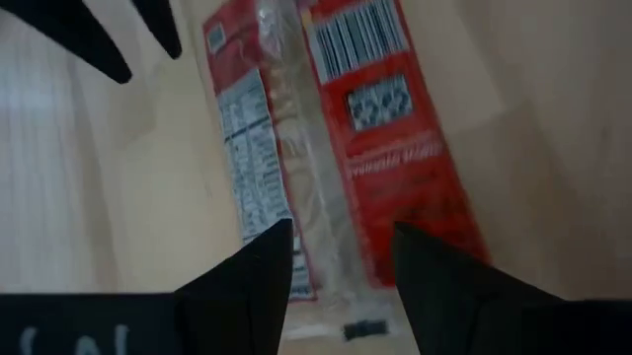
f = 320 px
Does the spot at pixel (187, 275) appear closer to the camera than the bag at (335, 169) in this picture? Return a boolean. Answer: false
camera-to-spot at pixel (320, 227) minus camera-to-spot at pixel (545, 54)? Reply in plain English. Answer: It's 3.4 centimetres farther away.
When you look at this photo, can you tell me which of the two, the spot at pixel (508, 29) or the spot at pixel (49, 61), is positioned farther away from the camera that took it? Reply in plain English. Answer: Probably the spot at pixel (49, 61).
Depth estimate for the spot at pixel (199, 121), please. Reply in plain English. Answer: Approximately 18.3 centimetres.
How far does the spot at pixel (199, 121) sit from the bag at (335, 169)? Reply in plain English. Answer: I'd say 9.3 centimetres.
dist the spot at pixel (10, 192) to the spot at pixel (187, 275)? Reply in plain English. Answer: Estimated: 26.2 centimetres.
